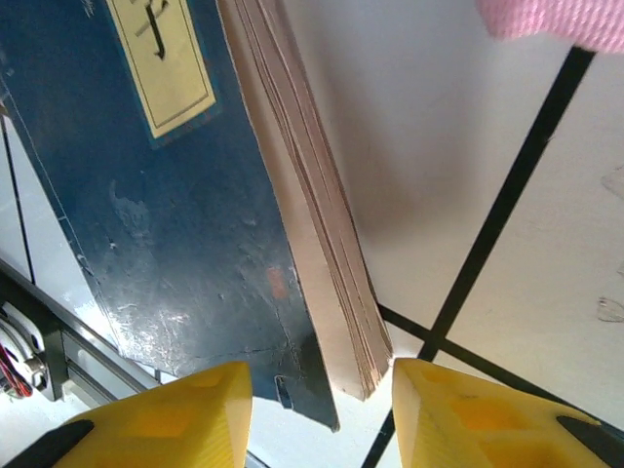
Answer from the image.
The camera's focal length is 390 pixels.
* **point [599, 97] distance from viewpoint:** 7cm
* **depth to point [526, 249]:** 8cm
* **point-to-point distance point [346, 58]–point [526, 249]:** 6cm
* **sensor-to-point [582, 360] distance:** 8cm
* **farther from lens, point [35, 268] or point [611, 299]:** Point [35, 268]
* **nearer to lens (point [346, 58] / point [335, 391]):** Point [346, 58]
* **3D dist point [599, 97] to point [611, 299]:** 4cm
